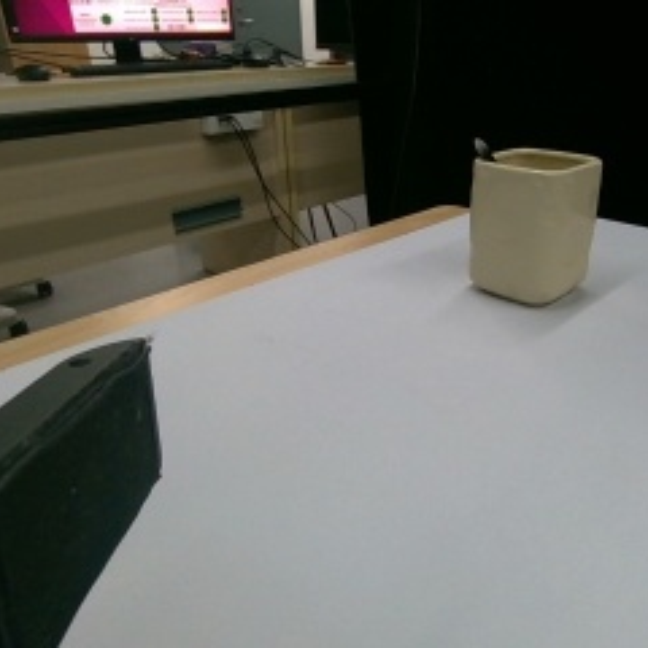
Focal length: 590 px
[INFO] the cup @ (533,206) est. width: 9.7 cm
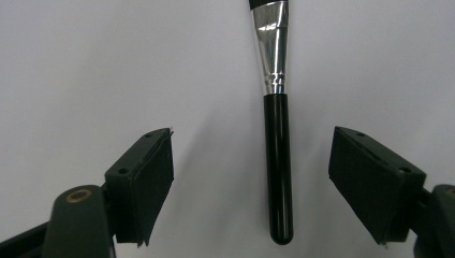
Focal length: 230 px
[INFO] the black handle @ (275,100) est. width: 1.1 cm
